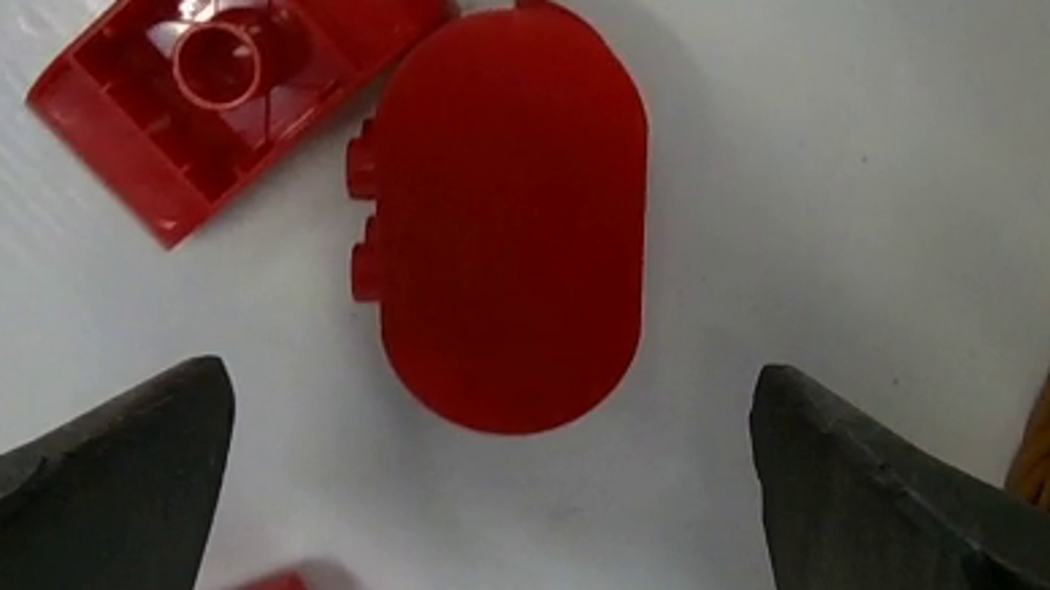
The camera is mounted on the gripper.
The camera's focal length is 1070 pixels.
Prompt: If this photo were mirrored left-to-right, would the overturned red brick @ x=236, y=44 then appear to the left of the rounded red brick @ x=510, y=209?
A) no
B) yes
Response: A)

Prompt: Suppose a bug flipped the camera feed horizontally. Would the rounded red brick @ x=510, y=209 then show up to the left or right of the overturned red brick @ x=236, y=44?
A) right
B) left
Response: B)

